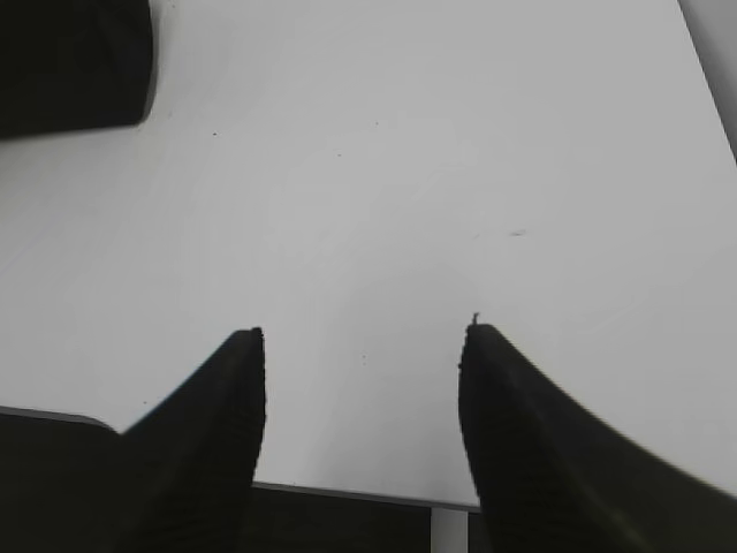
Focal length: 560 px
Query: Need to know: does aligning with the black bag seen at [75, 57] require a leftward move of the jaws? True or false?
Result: true
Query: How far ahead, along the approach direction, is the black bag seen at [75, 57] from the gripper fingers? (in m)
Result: 0.314 m in the pointing direction.
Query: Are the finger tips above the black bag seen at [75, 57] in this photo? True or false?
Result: False.
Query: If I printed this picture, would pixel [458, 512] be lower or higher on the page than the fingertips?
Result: Pixel [458, 512] is lower in the picture.
